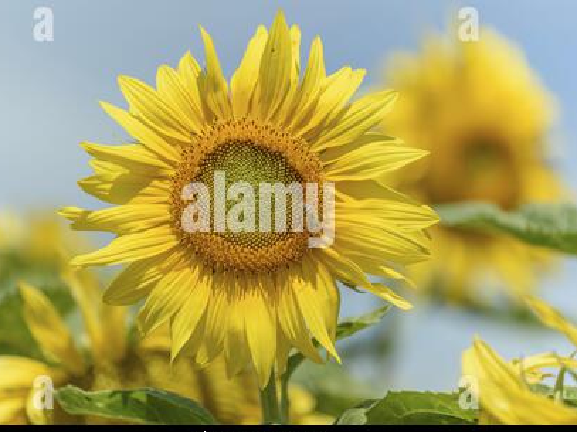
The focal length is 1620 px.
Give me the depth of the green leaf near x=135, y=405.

Roughly 79.7 cm

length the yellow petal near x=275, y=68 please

Roughly 5.3 cm

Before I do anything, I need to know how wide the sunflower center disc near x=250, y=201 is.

Roughly 7.5 cm

